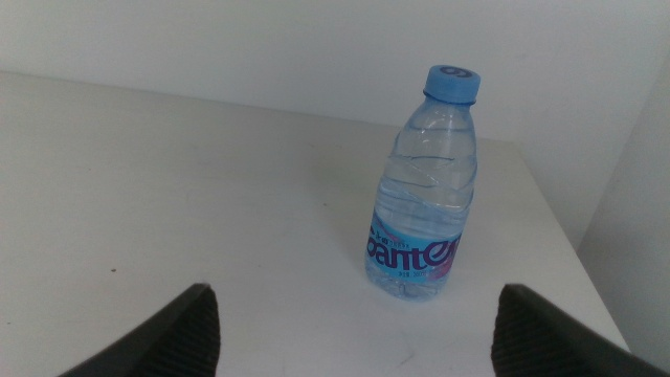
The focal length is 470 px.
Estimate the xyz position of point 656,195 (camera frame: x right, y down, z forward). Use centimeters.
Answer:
(37.9, 0.5, 54.6)

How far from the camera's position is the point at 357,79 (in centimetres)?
60.4

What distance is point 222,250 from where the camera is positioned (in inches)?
14.61

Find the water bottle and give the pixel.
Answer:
(423, 199)

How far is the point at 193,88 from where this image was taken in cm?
62.5

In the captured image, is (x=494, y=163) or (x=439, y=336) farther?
(x=494, y=163)

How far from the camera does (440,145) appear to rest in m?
0.286

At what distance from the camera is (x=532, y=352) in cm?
9.8

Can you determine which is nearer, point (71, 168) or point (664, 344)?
point (71, 168)

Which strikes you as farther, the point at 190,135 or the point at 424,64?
the point at 424,64

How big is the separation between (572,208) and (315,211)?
42.7 cm

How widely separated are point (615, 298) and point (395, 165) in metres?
0.453

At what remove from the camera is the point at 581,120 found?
60.9 centimetres

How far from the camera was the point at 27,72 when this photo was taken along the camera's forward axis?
633mm

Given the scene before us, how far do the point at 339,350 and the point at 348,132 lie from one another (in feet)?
1.166

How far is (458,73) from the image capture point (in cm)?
27.1

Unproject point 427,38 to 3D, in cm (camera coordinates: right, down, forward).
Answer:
(12.0, -18.4, 57.2)

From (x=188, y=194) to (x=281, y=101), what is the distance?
0.236 metres
